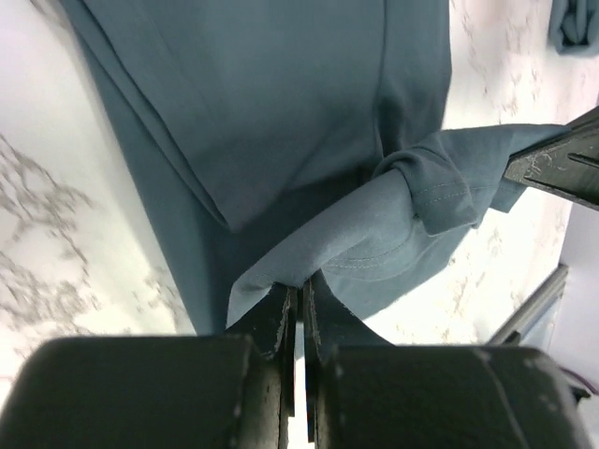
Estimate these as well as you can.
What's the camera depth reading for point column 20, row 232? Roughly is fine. 15 centimetres
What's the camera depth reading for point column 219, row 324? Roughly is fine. 22 centimetres
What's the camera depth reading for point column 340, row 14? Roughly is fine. 20 centimetres
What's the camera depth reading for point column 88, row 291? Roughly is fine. 18 centimetres
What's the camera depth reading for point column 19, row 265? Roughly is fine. 16 centimetres
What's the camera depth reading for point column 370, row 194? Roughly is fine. 16 centimetres
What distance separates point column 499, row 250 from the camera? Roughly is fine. 49 centimetres
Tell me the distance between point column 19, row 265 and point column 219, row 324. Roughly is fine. 11 centimetres
